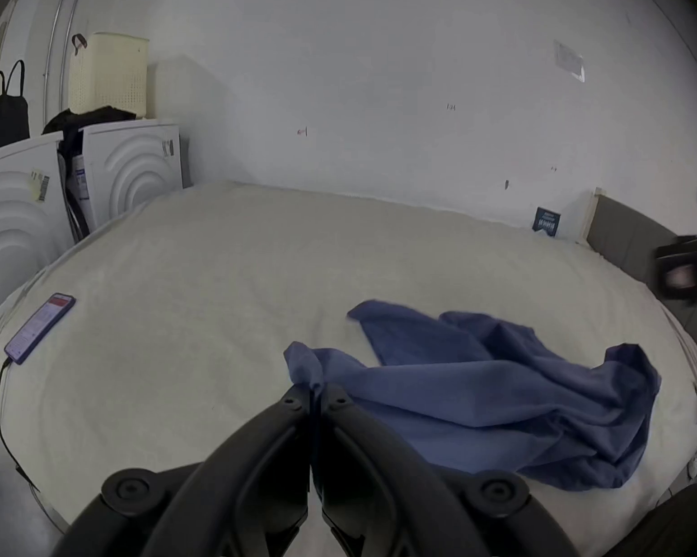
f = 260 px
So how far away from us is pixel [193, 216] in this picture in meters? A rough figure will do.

0.62 m

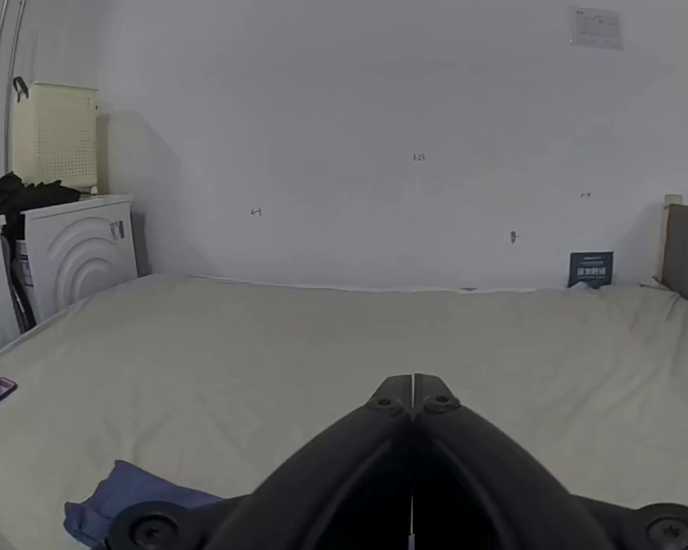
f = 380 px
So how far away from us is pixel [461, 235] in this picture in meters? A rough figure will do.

1.30 m

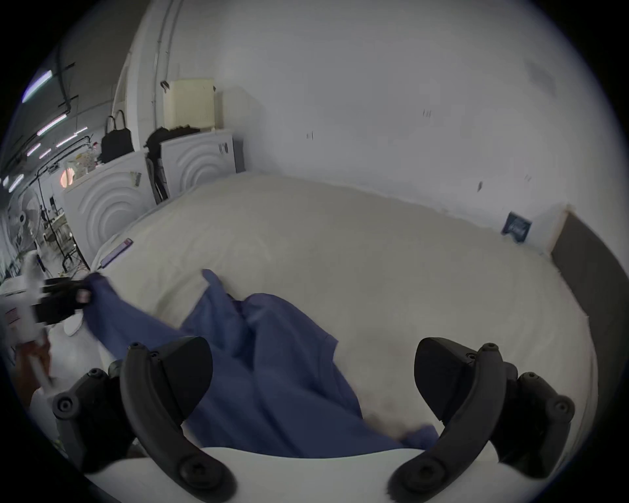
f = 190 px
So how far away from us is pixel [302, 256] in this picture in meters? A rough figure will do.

0.42 m

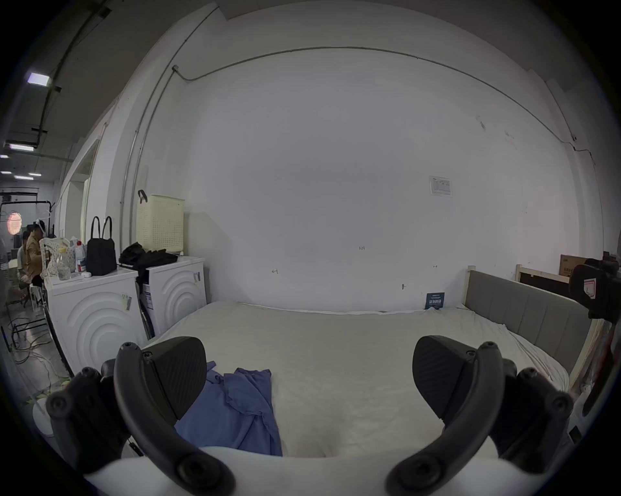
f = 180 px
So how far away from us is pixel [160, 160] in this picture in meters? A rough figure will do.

1.53 m

